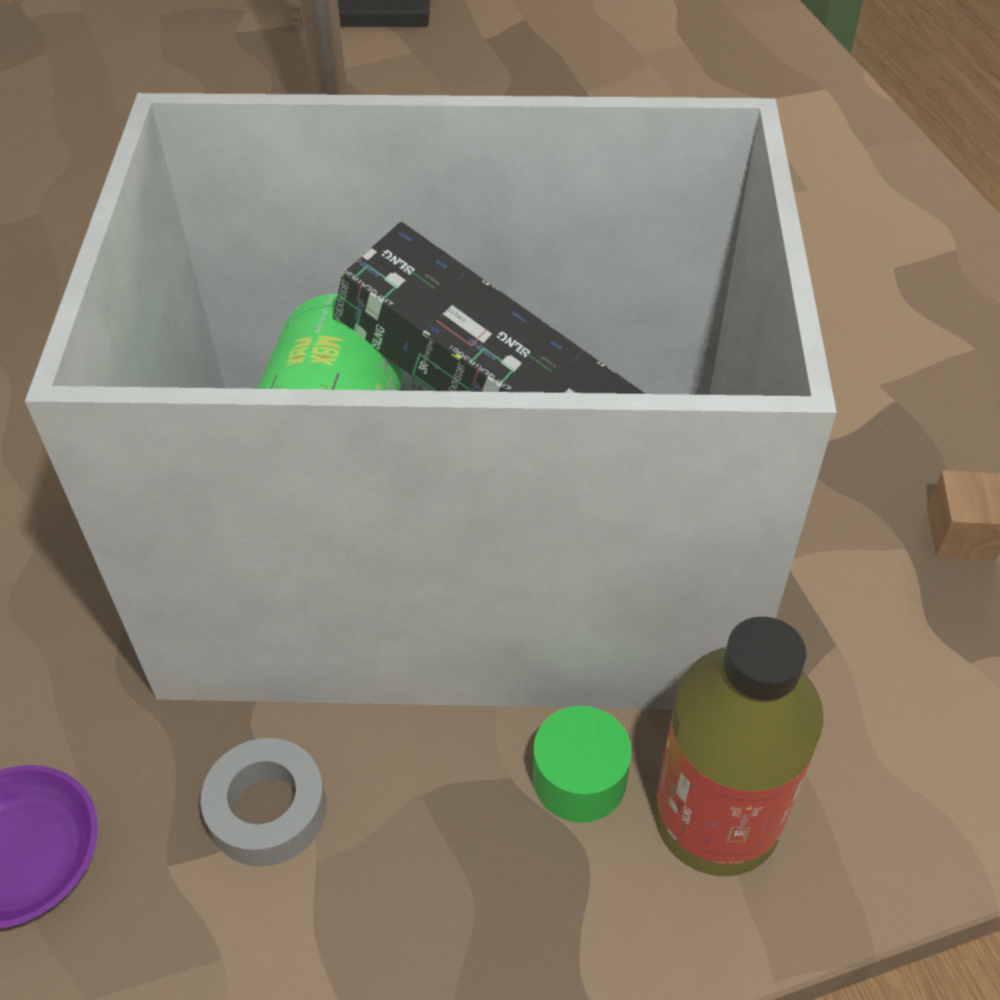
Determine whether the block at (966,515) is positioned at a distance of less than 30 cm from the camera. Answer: Nope.
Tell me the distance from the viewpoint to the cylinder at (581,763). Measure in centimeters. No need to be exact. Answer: It's 58 cm away.
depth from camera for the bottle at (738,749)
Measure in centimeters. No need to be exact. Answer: It's roughly 49 cm from the lens.
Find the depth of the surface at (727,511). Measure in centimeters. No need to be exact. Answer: 50 cm, roughly.
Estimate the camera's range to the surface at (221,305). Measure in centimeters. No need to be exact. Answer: It's about 68 cm away.
